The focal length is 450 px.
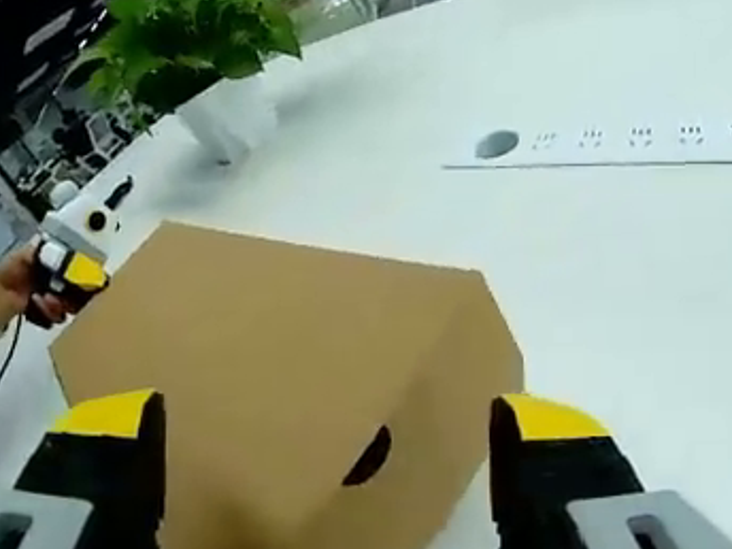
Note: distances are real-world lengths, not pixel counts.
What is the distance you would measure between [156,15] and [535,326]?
0.608 meters

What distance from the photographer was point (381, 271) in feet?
0.611

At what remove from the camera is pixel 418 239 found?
34.3 centimetres

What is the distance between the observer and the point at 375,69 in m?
0.689

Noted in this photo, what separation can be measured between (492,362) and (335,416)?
0.214 feet

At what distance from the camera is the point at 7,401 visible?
48.0 cm

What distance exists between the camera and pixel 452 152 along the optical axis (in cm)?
40.4

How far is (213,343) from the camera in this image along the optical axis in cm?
20.7

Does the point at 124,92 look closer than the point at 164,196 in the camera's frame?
Yes

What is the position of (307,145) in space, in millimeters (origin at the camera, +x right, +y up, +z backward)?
(-78, 173, -584)

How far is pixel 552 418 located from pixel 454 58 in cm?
57.3

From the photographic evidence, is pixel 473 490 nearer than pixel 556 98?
Yes

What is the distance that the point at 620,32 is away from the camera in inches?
15.56

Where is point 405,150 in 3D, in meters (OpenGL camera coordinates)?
(0.042, 0.127, -0.450)

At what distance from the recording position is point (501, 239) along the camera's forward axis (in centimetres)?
29.9

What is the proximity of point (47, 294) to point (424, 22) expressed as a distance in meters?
0.782

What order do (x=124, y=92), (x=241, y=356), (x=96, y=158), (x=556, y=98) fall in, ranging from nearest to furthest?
1. (x=241, y=356)
2. (x=556, y=98)
3. (x=124, y=92)
4. (x=96, y=158)

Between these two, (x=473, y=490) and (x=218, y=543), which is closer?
(x=218, y=543)

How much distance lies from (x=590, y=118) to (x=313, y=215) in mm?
279

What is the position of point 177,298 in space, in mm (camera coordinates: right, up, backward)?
(-112, -17, -254)

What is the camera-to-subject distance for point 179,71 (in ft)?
1.811

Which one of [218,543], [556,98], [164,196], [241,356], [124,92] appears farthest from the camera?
[164,196]

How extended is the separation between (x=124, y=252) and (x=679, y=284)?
721 mm
